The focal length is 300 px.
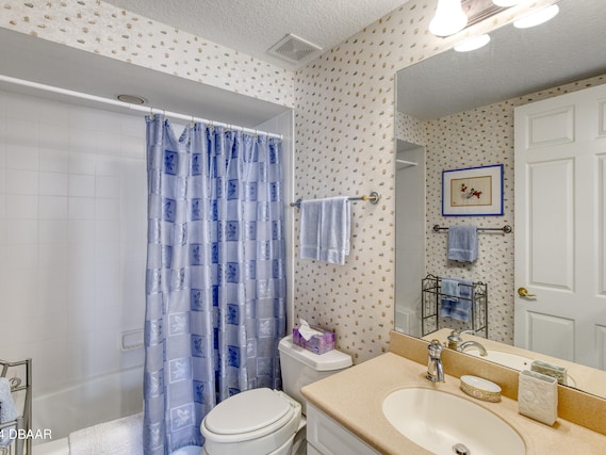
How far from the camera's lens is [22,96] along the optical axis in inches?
75.9

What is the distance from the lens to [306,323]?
1.85m

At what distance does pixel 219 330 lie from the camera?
1887 millimetres

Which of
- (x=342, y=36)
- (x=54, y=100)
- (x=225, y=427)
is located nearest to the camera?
(x=225, y=427)

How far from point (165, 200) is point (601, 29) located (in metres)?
1.91

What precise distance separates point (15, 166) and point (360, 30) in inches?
88.1

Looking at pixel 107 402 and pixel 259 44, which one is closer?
pixel 259 44

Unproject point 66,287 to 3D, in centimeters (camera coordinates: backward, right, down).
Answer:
(-206, -160, 41)

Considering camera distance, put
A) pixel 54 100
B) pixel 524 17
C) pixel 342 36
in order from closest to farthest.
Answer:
1. pixel 524 17
2. pixel 342 36
3. pixel 54 100

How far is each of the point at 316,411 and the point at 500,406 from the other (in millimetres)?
619

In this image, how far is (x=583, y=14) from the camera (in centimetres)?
97

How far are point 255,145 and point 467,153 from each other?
1313 mm

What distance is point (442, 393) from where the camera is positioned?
1099 mm

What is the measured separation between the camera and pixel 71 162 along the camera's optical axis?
2083 mm

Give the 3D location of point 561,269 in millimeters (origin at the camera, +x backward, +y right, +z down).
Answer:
(-1003, 872, 140)

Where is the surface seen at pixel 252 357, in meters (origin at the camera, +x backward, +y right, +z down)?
(-1.99, -0.33, 0.86)

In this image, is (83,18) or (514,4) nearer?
(514,4)

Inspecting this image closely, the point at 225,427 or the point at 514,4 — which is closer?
the point at 514,4

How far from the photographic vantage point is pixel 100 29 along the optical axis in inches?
56.4

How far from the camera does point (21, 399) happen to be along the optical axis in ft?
5.68

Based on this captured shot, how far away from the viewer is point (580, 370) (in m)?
0.96

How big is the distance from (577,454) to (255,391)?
1.39m

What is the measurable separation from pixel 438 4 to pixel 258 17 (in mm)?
849
